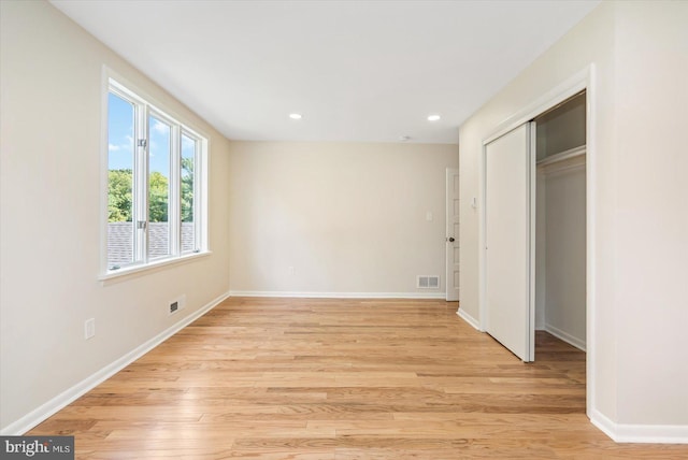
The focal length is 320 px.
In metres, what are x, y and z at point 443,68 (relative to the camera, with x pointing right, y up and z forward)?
(0.85, 1.39, 2.73)

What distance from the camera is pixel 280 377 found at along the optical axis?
2.51 m

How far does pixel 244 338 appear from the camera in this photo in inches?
133

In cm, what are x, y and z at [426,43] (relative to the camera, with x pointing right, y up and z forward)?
(60, 137, 235)

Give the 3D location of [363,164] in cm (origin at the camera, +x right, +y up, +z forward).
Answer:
(33, 107, 527)

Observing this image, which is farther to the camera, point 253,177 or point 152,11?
point 253,177

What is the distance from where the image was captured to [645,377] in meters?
1.78

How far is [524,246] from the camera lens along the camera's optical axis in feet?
9.23

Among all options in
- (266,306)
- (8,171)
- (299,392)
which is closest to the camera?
(8,171)

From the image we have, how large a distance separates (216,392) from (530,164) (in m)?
3.12

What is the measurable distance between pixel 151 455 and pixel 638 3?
3580mm

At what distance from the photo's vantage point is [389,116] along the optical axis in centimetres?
396

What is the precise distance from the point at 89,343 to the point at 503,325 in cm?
355

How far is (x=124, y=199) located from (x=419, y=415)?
9.60 ft

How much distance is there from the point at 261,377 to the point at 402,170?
12.7ft

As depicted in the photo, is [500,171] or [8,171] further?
[500,171]

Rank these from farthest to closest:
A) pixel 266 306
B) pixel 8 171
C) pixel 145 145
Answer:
pixel 266 306 → pixel 145 145 → pixel 8 171

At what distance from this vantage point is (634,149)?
1779mm

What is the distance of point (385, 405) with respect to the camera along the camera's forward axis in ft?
6.96

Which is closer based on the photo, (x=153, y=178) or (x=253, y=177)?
(x=153, y=178)

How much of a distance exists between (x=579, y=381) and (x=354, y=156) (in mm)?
4030

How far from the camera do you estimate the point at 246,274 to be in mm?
5273

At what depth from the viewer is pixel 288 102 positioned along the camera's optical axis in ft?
11.6
